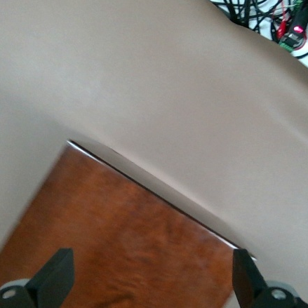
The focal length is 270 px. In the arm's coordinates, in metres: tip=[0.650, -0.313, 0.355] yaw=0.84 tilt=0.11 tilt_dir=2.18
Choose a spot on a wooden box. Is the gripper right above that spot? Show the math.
Wooden box: at (119, 256)
Spot straight below the gripper: (158, 217)
Gap right in the picture ~ -0.046 m
Gap up in the picture ~ -0.046 m
Picture right, in the arm's axes = (cos(yaw), sin(yaw)) = (cos(0.84), sin(0.84)) = (0.667, 0.745)
Picture up, in the arm's axes = (-sin(yaw), cos(yaw)) = (-0.745, 0.667)
Move = gap right * picture right + gap up * picture up = -0.046 * (0.667, 0.745) + (-0.046) * (-0.745, 0.667) = (0.004, -0.065) m
Goal = tip + move = (0.650, -0.313) + (0.004, -0.065) = (0.654, -0.378) m
Distance to move = sqrt(0.004**2 + (-0.065)**2) = 0.065 m
Lined up (within 0.02 m)? 0.065 >= 0.02, so no
